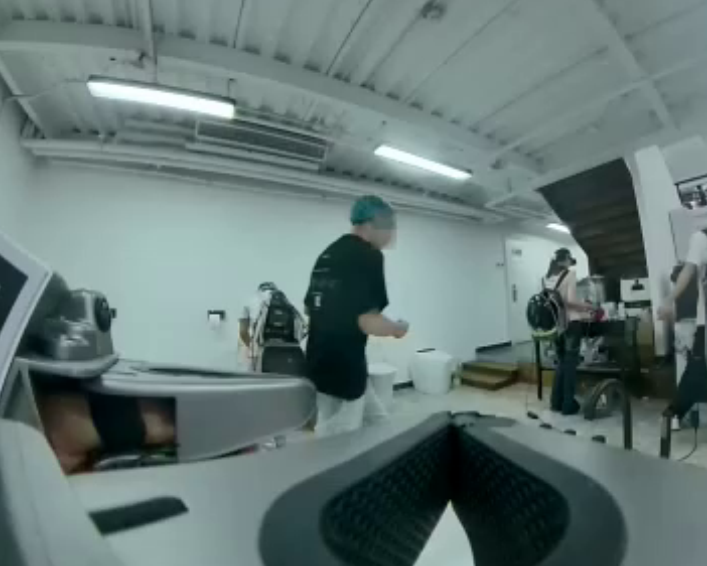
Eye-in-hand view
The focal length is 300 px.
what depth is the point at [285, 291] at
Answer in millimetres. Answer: Somewhere near 3537 millimetres.
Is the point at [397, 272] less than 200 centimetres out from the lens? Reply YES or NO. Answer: NO
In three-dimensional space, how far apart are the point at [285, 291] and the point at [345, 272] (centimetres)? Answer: 249.1 centimetres
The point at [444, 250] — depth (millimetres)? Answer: It's about 4385 millimetres away.
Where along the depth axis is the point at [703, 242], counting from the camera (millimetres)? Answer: Roughly 1084 millimetres from the viewpoint.
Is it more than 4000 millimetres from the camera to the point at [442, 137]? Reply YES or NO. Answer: NO
